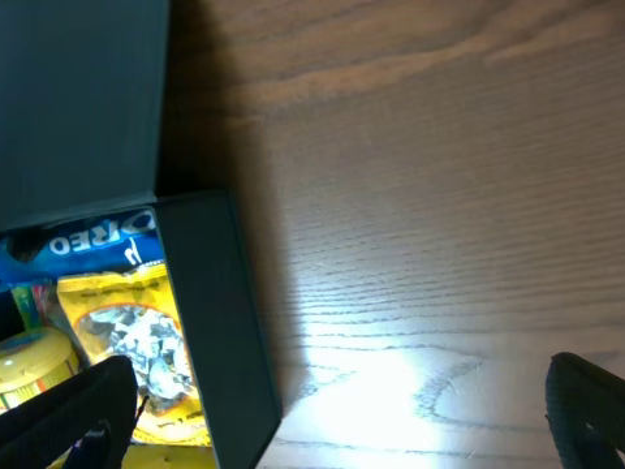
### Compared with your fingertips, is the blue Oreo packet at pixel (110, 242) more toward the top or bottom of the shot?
The blue Oreo packet at pixel (110, 242) is closer to the top edge than the fingertips.

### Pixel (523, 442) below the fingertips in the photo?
Yes.

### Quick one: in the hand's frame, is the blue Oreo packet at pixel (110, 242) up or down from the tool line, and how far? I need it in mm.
In the gripper's frame, the vertical correction needed to align with the blue Oreo packet at pixel (110, 242) is 48 mm down.

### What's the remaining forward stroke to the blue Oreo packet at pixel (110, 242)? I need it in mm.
The gripper's remaining advance to be level with the blue Oreo packet at pixel (110, 242) is 172 mm.

